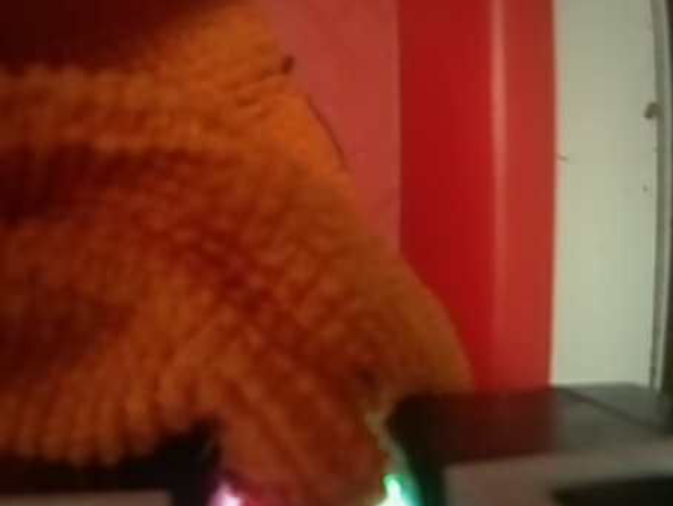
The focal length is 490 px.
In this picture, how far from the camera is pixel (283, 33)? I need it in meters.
0.077 m
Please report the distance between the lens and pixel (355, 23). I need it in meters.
0.081 m
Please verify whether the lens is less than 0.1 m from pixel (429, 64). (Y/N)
Y
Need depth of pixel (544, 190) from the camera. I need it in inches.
2.9 in
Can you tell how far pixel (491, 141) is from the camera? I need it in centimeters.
7.1 cm
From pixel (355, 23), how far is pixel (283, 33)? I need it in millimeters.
12 mm
